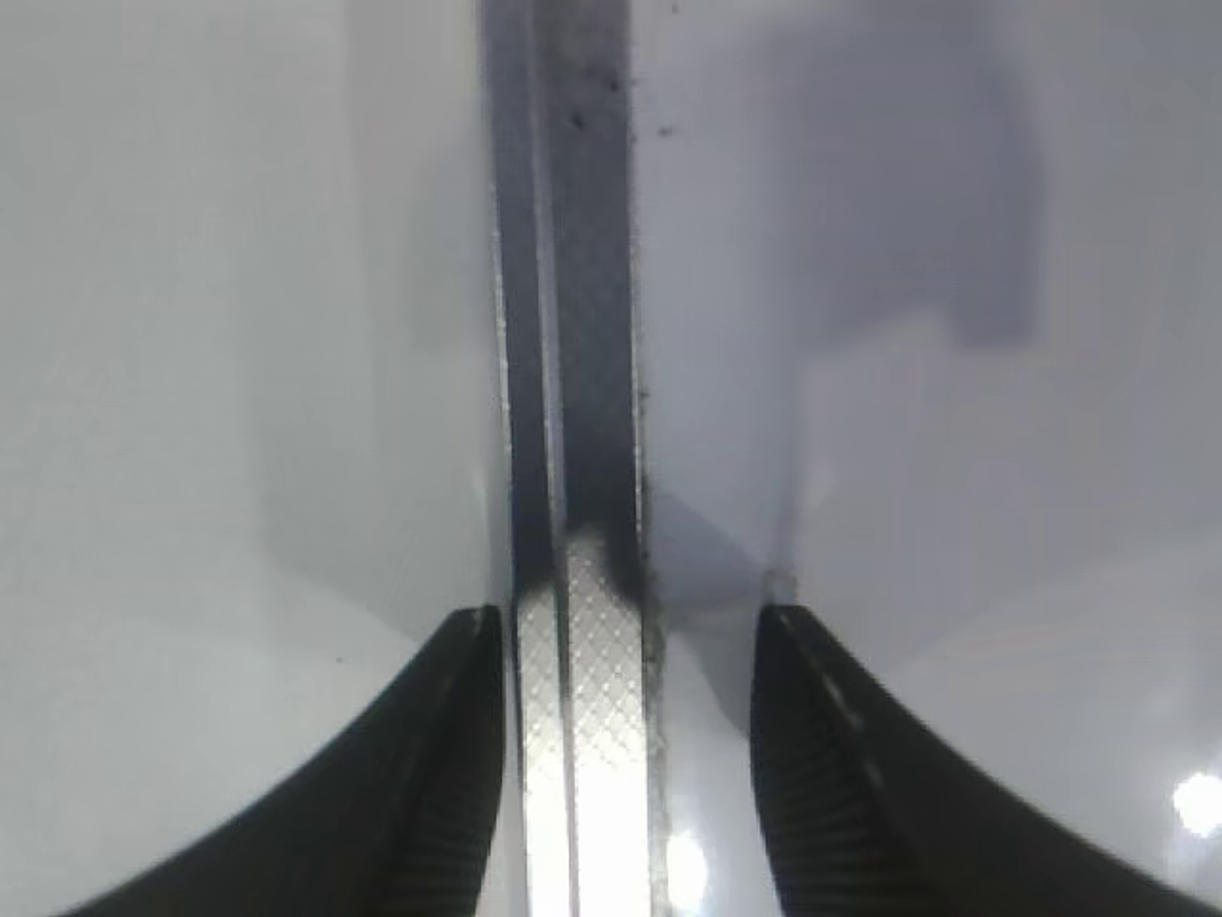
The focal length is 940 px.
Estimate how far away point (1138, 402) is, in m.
0.11
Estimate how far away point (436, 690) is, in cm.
9.4
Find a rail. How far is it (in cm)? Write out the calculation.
Pixel: (581, 765)
Edge pixels: (510, 461), (638, 455)
Apparent size = √((638 - 510)² + (461 - 455)²) = 128 px
Real size ≈ 1.5 cm
Depth = focal length · real size / apparent size = 940 · 1.5 / 128 = 11.0 cm
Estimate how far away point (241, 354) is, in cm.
10.1
